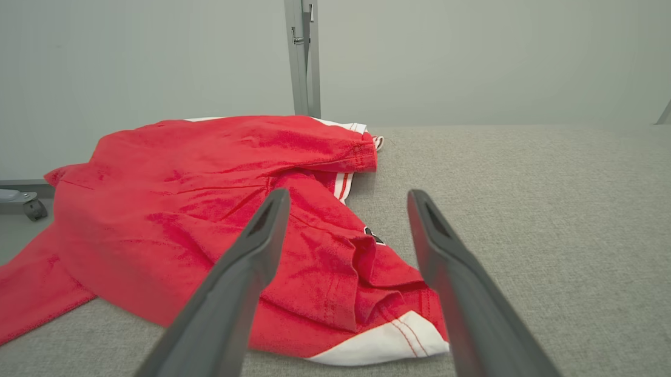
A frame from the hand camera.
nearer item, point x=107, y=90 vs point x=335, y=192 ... Point x=335, y=192.
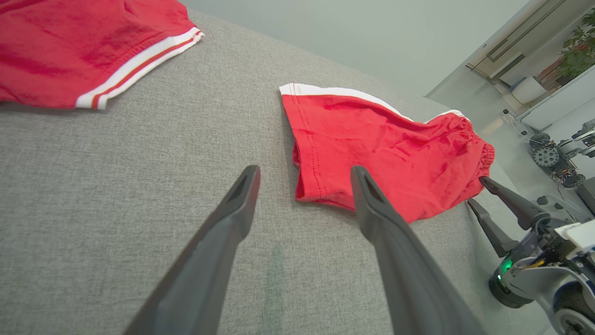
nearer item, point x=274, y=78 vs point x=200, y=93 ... Point x=200, y=93.
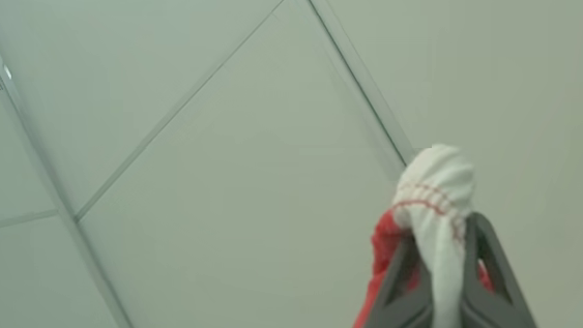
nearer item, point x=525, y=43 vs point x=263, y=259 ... Point x=525, y=43.
